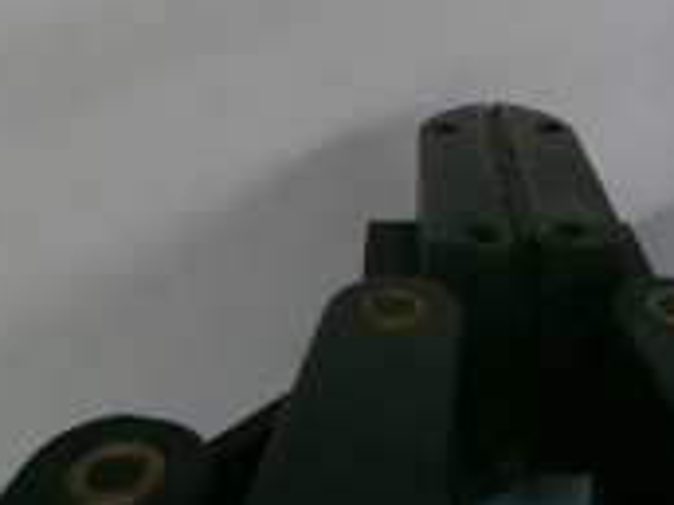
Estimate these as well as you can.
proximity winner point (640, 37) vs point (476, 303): point (476, 303)
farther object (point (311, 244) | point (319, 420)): point (311, 244)
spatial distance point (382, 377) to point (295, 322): 53 millimetres
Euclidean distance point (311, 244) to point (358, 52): 28 millimetres
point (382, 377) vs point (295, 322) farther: point (295, 322)
